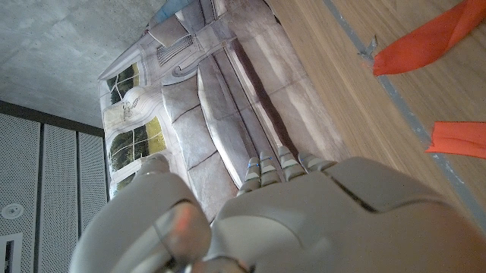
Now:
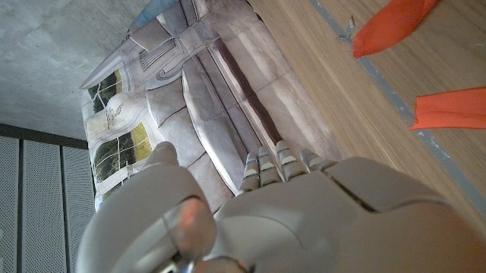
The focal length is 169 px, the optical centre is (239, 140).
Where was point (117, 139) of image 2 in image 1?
[132, 131]
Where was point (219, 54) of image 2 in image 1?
[234, 55]
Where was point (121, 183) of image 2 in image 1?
[135, 174]
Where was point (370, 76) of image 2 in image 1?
[389, 94]
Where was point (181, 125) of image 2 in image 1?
[195, 123]
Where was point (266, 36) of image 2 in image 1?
[283, 39]
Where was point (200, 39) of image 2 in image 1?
[217, 38]
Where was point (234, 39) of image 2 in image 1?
[250, 41]
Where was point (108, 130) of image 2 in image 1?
[125, 121]
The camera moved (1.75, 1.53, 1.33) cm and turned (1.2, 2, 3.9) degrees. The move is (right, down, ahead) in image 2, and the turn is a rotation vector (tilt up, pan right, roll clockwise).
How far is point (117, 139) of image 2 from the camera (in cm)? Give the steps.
In image 1: (132, 131)
Lens distortion: small
With the camera's turn undone = (132, 131) rotated by (-1.2, -2, -3.9) degrees = (123, 142)
Shift in x = 123 − 117 = 6 px, too small to triangulate
Estimated depth ≈ 70.2 cm
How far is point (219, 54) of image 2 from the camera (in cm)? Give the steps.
In image 1: (234, 55)
Lens distortion: small, but non-square pixels can throw off triangulation
Estimated depth ≈ 66.4 cm
